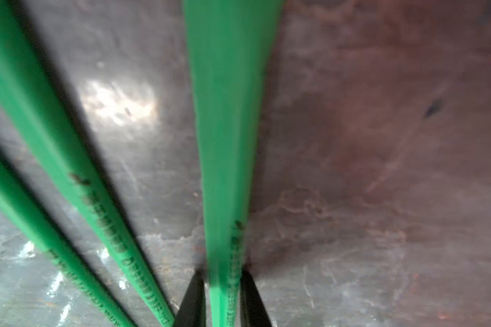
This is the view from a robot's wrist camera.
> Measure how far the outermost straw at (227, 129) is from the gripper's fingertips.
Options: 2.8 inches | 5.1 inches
2.8 inches
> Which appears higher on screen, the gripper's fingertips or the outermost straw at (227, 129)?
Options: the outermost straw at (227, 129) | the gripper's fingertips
the outermost straw at (227, 129)
